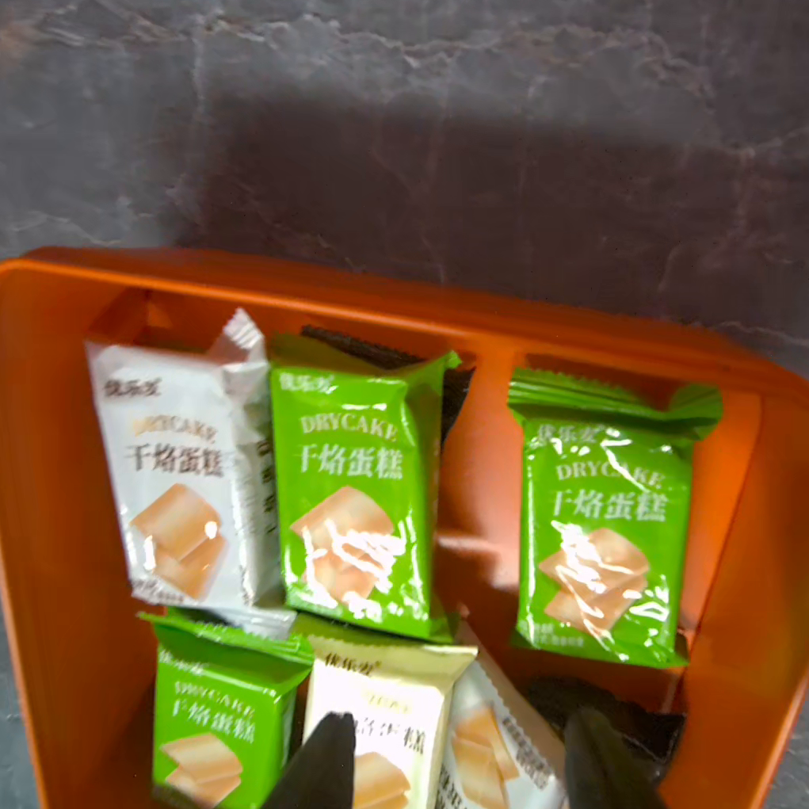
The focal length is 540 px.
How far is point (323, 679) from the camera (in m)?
0.165
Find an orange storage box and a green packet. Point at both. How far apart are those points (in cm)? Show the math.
Orange storage box: at (79, 614), depth ≈ 16.4 cm
Green packet: at (608, 448), depth ≈ 14.6 cm
Gap in the image plane ≈ 16.4 cm
Depth gap = 16.4 - 14.6 = 1.8 cm
Total distance = √(gap in the image plane² + depth gap²) = √(16.4² + 1.8²) = 16.5 cm
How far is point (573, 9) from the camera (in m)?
0.128
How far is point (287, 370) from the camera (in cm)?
14.0
